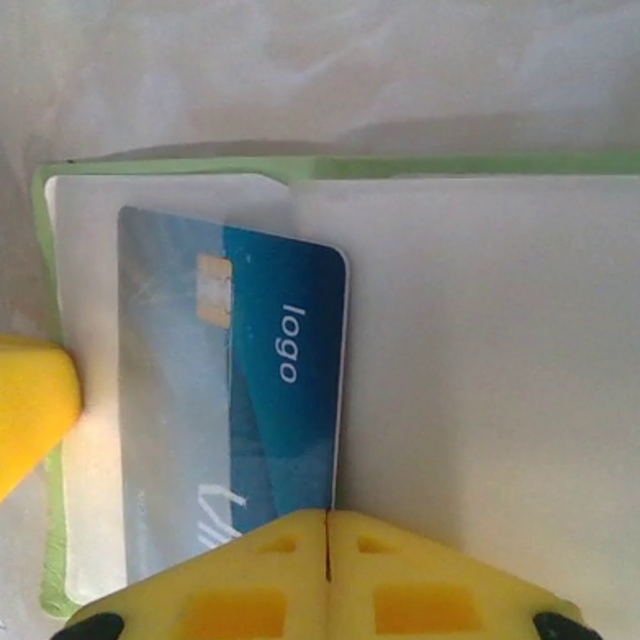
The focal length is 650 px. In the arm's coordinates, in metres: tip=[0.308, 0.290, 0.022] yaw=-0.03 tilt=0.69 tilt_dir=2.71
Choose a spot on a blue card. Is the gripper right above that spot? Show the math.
Blue card: at (231, 311)
Where the gripper would land: (351, 527)
Gap right in the picture: about -0.025 m
Gap up in the picture: about 0.030 m
Picture right, in the arm's axes = (cos(yaw), sin(yaw)) = (cos(-0.03), sin(-0.03)) = (1.000, -0.030)
Picture up, in the arm's axes = (-sin(yaw), cos(yaw)) = (0.030, 1.000)
Move = gap right * picture right + gap up * picture up = -0.025 * (1.000, -0.030) + 0.030 * (0.030, 1.000) = (-0.024, 0.031) m
Target = tip + move = (0.308, 0.290) + (-0.024, 0.031) = (0.284, 0.321) m
Distance to move = sqrt((-0.024)^2 + 0.031^2) = 0.039 m
Lined up (within 0.02 m)? 0.039 >= 0.02, so no
